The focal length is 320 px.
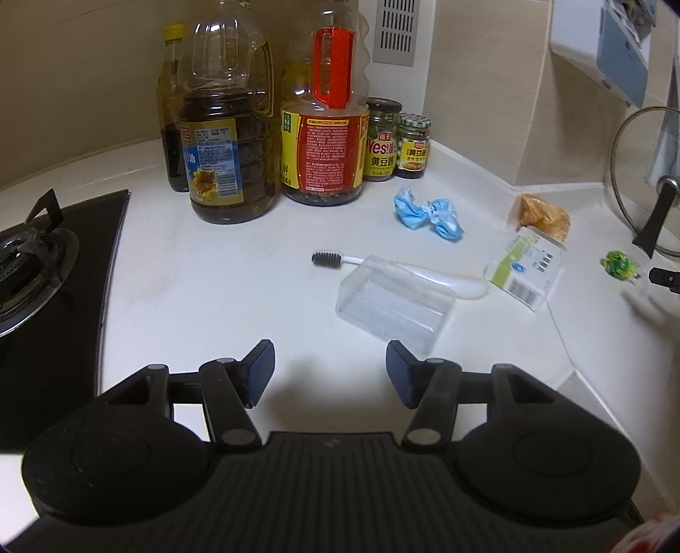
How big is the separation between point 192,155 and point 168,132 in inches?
4.87

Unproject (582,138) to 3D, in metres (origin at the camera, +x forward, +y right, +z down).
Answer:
(0.388, 0.438, -0.228)

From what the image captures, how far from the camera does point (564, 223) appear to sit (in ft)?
1.156

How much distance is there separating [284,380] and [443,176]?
0.421 m

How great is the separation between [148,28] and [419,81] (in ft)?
1.573

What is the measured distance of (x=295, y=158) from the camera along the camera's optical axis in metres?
0.367

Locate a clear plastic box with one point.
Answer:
(393, 309)

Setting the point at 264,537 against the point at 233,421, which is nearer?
the point at 264,537

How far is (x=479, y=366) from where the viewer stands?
22.7 cm

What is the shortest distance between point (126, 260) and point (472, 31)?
1.853 feet

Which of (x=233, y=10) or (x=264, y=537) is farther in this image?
(x=233, y=10)

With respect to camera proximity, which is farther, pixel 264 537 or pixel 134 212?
pixel 134 212

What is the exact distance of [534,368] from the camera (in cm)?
22.4

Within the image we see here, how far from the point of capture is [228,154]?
30.6cm

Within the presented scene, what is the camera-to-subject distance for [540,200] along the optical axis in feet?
1.157

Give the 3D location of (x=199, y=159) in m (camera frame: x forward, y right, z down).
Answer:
(0.308, -0.142, -0.118)

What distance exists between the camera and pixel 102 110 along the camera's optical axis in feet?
1.297

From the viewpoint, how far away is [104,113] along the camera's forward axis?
0.400m

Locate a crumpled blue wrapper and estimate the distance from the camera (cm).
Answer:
(427, 215), 36.6 cm
